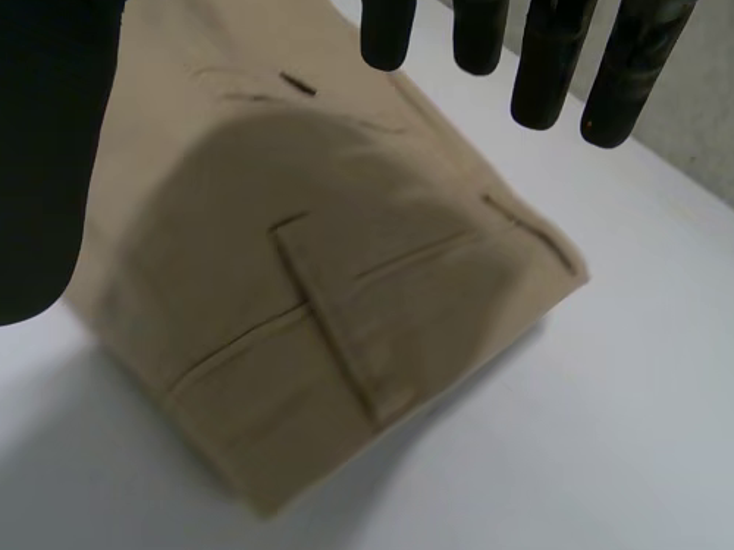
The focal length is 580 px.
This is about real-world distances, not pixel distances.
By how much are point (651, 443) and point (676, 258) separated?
0.631 ft

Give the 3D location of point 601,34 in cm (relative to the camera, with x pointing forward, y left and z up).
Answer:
(61.5, -25.1, 25.9)

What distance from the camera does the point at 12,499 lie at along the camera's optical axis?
0.686 feet

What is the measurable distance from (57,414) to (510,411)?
0.22 m

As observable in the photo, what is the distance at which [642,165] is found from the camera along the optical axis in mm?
576

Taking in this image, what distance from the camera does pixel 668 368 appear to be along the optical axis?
39.4 centimetres

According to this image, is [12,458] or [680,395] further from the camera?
[680,395]

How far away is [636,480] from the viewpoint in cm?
32.7

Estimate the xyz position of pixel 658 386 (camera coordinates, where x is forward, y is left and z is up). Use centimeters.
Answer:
(38.0, -19.2, -7.4)

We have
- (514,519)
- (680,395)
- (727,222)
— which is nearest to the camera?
(514,519)

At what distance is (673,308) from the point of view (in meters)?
0.44

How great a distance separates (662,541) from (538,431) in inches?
3.46

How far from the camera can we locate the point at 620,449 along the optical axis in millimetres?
336

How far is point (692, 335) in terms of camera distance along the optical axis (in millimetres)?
427

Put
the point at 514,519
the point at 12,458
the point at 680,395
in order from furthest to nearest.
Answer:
the point at 680,395 > the point at 514,519 > the point at 12,458

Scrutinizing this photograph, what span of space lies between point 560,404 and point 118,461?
0.780 ft

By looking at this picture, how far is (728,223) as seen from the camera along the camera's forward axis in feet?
1.93

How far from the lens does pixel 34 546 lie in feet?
0.67

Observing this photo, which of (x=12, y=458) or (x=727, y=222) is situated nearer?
(x=12, y=458)

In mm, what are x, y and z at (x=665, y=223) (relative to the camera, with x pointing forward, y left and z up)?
(506, -263, 45)

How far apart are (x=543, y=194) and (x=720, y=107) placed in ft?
0.96

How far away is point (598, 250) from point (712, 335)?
0.365ft

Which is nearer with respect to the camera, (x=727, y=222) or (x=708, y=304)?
(x=708, y=304)
